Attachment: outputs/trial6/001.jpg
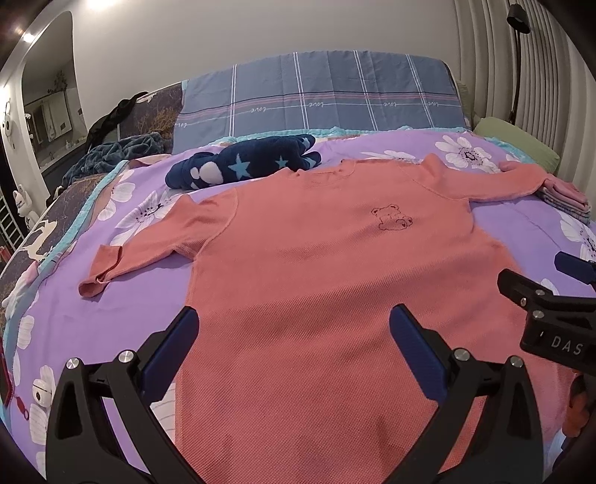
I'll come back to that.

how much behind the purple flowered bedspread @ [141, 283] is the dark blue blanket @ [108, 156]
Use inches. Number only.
19.5

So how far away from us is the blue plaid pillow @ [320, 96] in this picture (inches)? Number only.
34.4

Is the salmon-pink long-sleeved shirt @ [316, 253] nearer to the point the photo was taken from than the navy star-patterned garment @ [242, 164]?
yes

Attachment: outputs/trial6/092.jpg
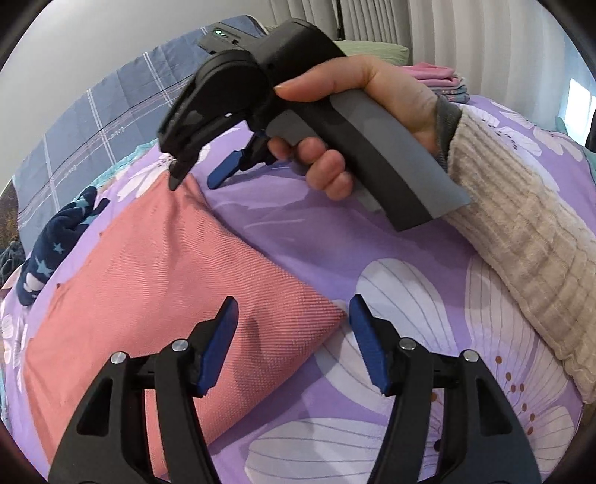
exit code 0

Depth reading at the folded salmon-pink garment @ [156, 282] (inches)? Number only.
6.3

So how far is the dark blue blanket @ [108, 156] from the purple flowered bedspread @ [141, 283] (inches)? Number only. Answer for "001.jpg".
37.4

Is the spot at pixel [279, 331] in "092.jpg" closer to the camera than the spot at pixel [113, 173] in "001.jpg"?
yes

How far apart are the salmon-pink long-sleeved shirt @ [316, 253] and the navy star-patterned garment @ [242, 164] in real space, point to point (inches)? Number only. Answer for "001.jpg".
11.6

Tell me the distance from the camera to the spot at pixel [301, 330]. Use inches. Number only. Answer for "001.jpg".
7.4

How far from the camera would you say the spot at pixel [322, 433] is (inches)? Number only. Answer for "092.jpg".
3.4

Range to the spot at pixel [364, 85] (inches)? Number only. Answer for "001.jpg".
34.6

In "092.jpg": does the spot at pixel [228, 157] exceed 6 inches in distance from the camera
yes

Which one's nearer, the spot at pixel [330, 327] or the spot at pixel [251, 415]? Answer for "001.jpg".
spot at pixel [251, 415]

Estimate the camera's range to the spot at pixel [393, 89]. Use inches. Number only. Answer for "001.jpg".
34.5

